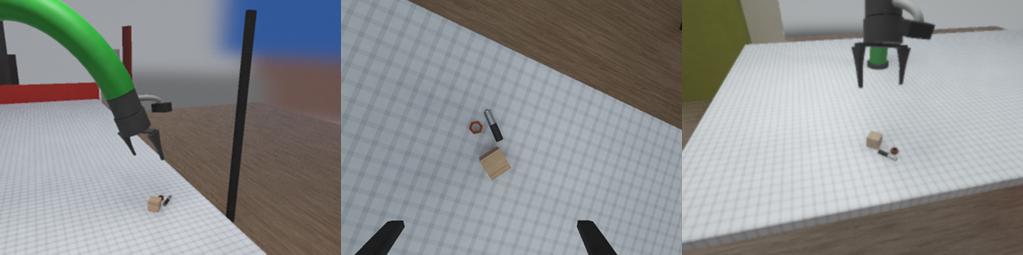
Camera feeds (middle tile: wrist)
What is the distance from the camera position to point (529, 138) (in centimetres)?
25.5

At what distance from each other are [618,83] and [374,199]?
1495 mm

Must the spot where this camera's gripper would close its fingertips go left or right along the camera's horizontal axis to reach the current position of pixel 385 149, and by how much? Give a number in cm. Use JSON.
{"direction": "left", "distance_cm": 14.1}

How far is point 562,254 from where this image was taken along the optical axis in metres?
0.27

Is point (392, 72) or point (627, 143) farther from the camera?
point (627, 143)

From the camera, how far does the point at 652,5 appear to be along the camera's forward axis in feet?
4.47

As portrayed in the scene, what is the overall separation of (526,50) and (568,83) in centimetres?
99.6

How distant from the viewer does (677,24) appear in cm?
141.3

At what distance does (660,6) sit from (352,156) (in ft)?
6.62

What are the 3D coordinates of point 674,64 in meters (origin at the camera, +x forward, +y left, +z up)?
(1.408, -1.277, 0.499)

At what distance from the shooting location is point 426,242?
22.8cm

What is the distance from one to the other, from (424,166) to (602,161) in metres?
0.26

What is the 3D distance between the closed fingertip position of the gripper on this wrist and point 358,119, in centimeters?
21.3

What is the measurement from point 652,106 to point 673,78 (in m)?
0.31

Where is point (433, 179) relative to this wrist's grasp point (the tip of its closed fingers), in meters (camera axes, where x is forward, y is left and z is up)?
(0.128, 0.088, -0.012)

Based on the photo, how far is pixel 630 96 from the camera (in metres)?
1.33

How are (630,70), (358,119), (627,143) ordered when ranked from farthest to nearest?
(630,70), (627,143), (358,119)

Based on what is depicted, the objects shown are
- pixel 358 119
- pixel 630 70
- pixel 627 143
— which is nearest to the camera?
pixel 358 119

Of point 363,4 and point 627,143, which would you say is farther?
point 627,143

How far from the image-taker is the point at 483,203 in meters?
0.24

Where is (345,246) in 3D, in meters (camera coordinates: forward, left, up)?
(0.210, 0.195, -0.139)

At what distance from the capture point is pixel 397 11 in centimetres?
22.1

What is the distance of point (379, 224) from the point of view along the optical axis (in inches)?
8.56

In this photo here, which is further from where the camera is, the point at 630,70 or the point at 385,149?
the point at 630,70

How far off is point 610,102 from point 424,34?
28.2cm

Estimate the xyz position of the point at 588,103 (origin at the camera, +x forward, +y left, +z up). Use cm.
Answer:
(27.4, -11.8, 3.6)
